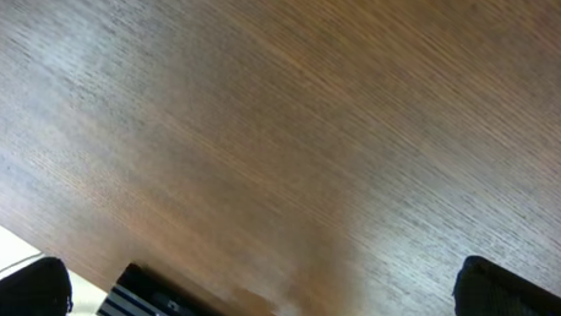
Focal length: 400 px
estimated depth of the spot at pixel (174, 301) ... 32.1 cm
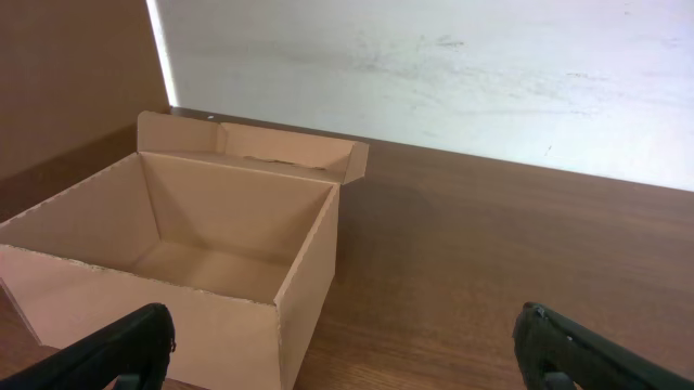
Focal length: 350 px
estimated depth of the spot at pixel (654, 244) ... 40.8 cm
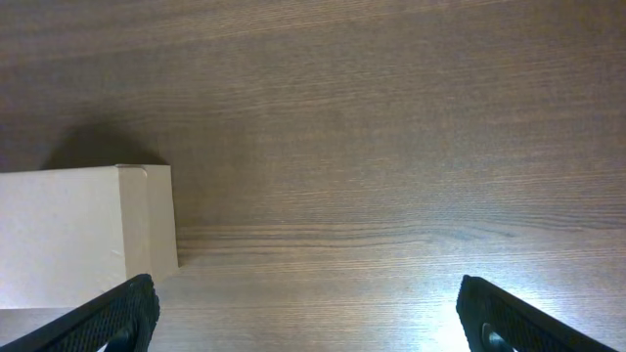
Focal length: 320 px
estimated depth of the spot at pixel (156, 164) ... 40.7 cm
